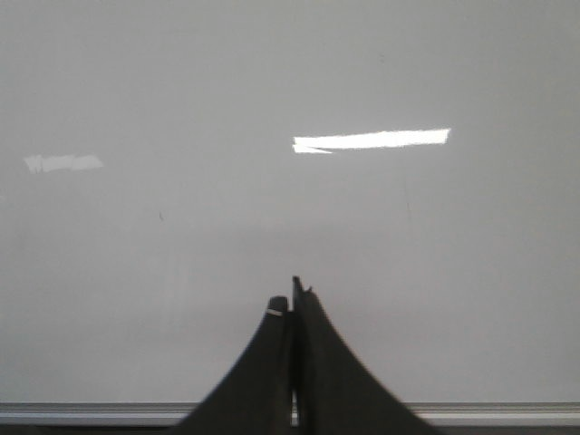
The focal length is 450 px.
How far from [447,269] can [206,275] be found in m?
0.19

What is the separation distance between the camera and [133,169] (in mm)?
365

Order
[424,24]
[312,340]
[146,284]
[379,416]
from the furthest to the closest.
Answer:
1. [146,284]
2. [424,24]
3. [312,340]
4. [379,416]

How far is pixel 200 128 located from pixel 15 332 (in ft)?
0.78

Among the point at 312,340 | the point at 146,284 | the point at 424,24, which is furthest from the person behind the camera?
the point at 146,284

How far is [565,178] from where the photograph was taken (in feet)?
1.11

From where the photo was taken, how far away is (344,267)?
35.6 centimetres

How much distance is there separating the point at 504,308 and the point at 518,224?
0.218 feet

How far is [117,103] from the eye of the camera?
363 mm

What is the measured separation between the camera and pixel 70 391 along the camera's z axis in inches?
15.13

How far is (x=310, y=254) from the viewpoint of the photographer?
358 mm

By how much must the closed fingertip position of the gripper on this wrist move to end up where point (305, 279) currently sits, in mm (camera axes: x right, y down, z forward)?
(12, 27, 243)

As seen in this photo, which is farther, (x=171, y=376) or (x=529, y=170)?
(x=171, y=376)

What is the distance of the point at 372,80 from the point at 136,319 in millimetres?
272

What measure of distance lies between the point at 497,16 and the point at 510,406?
299 mm

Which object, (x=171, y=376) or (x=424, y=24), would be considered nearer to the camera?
(x=424, y=24)

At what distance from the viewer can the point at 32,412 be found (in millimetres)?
388

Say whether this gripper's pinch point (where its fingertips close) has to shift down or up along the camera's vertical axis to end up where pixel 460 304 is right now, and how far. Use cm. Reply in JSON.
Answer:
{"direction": "down", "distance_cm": 4.5}

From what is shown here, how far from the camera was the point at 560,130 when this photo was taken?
33.6 cm

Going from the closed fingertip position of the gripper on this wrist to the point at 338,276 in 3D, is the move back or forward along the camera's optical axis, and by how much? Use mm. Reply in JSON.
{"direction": "forward", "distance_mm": 241}

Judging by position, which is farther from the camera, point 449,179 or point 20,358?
point 20,358

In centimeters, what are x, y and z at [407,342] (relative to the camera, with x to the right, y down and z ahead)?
(9.6, 10.8, 35.7)

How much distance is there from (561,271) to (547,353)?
0.07m

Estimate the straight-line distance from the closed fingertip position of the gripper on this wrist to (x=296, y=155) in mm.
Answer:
247

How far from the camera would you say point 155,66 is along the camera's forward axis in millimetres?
359

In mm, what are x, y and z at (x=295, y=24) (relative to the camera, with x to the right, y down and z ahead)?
(7, -141, 347)

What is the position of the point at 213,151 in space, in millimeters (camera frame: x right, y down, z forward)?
(-59, -44, 358)
